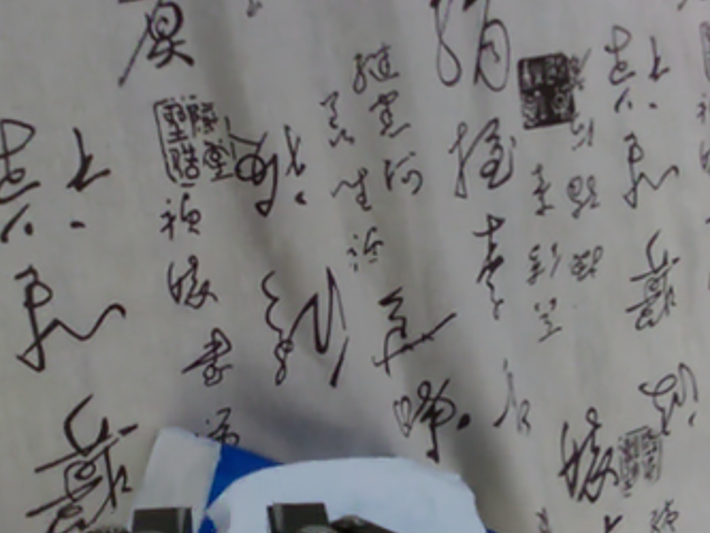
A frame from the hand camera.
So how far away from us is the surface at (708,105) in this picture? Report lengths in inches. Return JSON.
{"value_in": 19.6}

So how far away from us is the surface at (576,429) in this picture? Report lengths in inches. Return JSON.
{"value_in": 17.7}

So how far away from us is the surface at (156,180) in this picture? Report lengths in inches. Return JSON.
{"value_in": 12.8}

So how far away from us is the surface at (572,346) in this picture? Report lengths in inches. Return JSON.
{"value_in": 17.6}

